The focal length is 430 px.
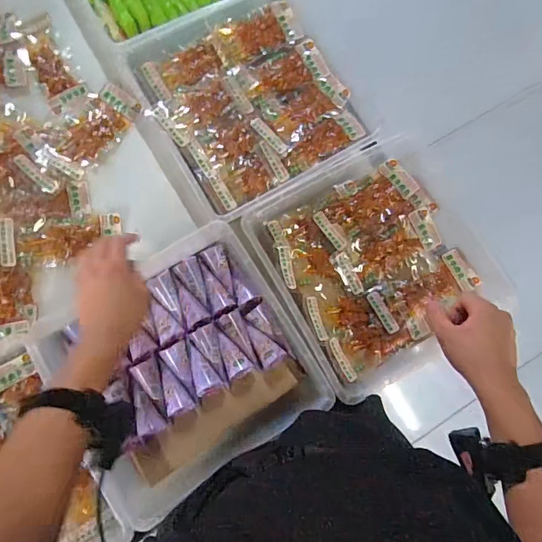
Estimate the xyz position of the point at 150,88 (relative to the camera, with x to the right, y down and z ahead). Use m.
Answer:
(-0.177, -0.269, 0.636)

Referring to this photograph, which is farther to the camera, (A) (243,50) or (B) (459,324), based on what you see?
(A) (243,50)

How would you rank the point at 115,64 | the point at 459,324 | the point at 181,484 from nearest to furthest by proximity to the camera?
the point at 459,324 → the point at 181,484 → the point at 115,64

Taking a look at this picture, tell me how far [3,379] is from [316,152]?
0.53 meters

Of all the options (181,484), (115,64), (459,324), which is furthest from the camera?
(115,64)

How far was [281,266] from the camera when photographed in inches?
24.84

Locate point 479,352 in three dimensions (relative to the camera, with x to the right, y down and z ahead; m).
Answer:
(0.233, 0.091, 0.481)

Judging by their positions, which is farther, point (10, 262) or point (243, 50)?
point (243, 50)

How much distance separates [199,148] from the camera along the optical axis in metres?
0.61

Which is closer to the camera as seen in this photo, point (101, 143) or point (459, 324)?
point (459, 324)

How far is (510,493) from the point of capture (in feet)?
1.39

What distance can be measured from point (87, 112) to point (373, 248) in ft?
1.55

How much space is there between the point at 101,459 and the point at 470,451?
1.290ft

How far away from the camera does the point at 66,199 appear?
2.042ft

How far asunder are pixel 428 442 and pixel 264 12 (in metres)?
0.64

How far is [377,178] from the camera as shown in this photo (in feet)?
2.15

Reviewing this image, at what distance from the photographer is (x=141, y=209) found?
2.126 feet

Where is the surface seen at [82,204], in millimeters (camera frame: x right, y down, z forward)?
(-274, -96, 626)

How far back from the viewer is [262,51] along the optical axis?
2.137 ft

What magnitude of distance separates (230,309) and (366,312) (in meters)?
0.20

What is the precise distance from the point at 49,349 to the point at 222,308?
0.23 meters

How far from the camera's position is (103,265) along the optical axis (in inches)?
19.04

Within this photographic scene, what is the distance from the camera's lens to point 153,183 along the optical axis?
653 mm
